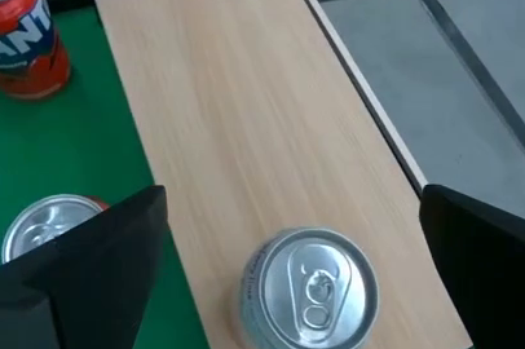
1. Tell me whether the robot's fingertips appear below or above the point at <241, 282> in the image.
above
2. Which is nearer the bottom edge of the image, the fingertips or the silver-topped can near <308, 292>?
the silver-topped can near <308, 292>
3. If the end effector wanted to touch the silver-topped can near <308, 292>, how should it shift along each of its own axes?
right by 0.008 m; down by 0.072 m; forward by 0.050 m
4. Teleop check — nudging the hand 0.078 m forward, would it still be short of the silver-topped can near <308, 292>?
no
